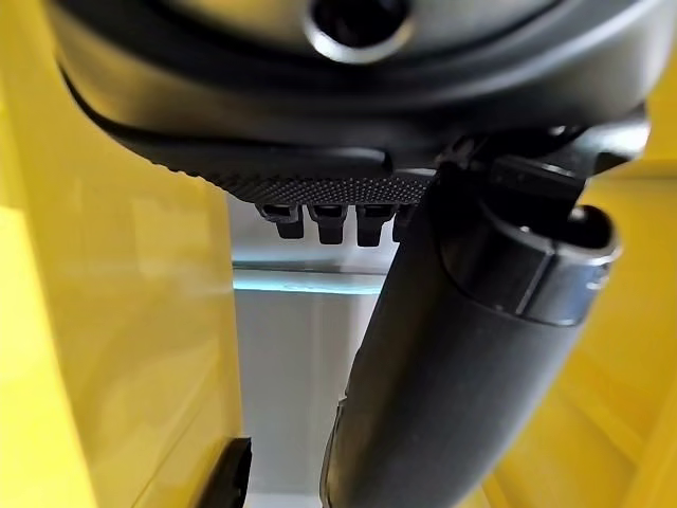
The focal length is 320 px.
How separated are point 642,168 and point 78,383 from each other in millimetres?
233

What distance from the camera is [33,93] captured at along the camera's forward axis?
2.29 inches

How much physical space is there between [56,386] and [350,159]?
3.15 inches

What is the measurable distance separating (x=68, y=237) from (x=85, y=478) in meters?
0.057

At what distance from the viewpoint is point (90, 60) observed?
0.183ft

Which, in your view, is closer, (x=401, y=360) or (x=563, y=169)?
(x=563, y=169)

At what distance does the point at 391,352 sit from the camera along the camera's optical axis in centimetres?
8.7

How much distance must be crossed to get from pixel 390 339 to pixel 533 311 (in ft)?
0.115

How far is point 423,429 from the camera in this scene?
0.289ft

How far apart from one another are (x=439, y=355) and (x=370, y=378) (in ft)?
0.080

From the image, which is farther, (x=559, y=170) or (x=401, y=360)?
(x=401, y=360)

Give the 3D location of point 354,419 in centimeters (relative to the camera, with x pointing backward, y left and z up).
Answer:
(-10.1, 0.0, -4.7)

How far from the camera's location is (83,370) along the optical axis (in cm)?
7.5

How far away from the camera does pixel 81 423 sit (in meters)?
0.074

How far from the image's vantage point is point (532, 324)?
0.069 meters

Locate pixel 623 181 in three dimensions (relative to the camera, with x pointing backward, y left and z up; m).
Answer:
(-0.178, -0.150, 0.049)

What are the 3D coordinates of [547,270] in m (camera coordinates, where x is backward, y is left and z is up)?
(-0.062, -0.037, 0.000)

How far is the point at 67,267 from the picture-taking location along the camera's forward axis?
0.069m

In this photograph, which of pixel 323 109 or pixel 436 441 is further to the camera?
pixel 436 441

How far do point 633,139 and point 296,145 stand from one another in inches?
2.47

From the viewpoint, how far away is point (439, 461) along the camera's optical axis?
0.094 m
